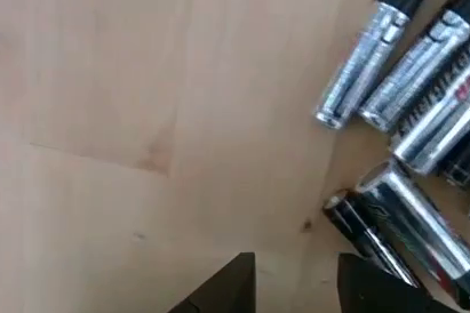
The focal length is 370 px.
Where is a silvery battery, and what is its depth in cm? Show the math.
Pixel: (403, 208)
Edge pixels: (412, 253), (446, 224)
Span in pixels = sqrt((446 - 412)^2 + (253 - 224)^2) = 45 px
Physical span ≈ 1.2 cm
Distance = focal length * physical span / span in pixels = 370 * 1.2 / 45 = 9.9 cm
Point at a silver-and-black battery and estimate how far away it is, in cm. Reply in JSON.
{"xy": [352, 82], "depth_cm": 9.3}
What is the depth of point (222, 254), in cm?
11.7
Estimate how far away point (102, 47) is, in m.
0.100
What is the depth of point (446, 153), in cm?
9.3
